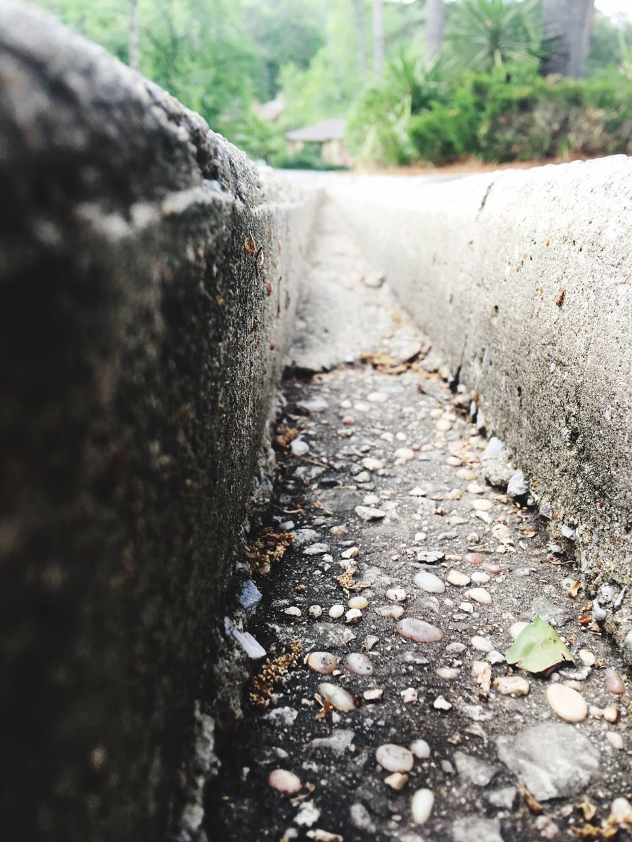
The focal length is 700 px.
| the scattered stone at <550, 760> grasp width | 45 millimeters |
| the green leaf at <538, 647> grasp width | 29 millimeters |
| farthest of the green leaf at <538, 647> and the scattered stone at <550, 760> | the green leaf |
